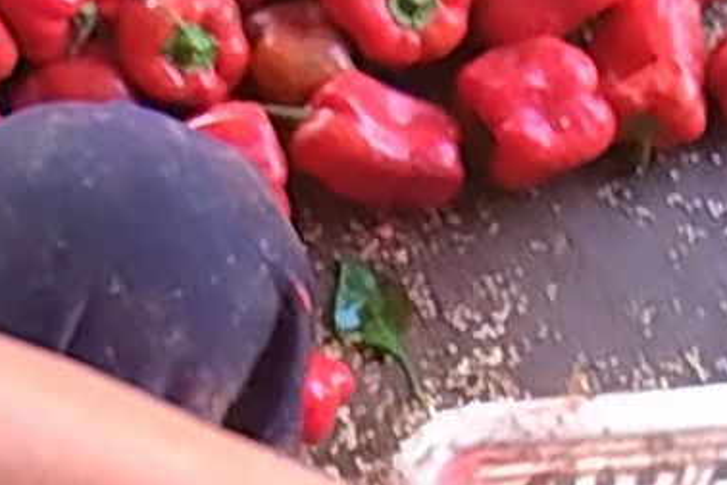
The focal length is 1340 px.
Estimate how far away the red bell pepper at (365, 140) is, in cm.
85.2
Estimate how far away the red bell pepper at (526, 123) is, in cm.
86.4
